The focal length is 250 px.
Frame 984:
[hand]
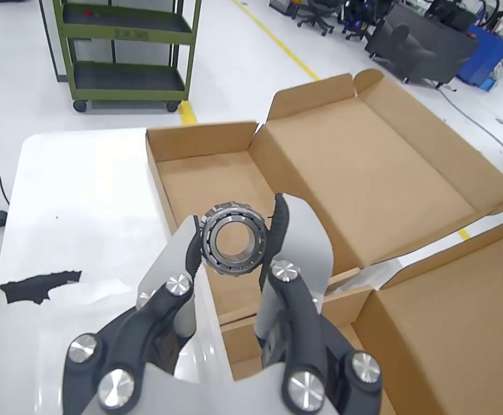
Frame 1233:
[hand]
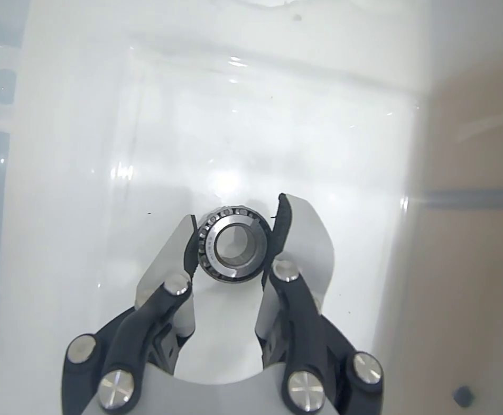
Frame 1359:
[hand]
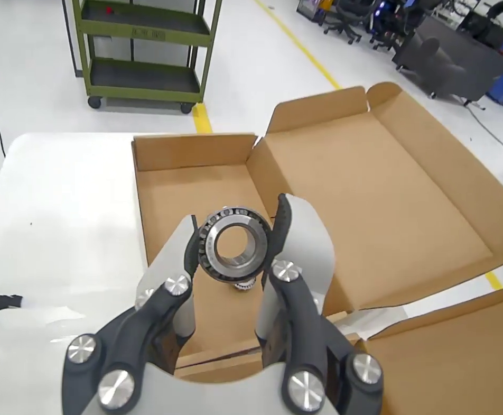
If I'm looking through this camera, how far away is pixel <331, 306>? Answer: It's about 31 cm away.
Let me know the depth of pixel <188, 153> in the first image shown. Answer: The depth is 46 cm.
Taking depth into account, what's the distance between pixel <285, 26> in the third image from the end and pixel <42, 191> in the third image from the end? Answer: Around 358 cm, point to point.
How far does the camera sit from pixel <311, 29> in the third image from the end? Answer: Somewhere near 328 cm.
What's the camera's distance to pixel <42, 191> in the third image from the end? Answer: Maybe 36 cm.
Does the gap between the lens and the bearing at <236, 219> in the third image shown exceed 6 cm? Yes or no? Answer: Yes.
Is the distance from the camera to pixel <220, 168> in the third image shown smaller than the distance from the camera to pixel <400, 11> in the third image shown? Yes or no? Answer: Yes.
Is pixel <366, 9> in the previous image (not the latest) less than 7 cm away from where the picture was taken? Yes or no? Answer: No.
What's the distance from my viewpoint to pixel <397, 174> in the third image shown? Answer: Somewhere near 40 cm.
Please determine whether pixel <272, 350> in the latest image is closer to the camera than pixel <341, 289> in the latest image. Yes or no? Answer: Yes.
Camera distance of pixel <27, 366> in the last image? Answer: About 22 cm.
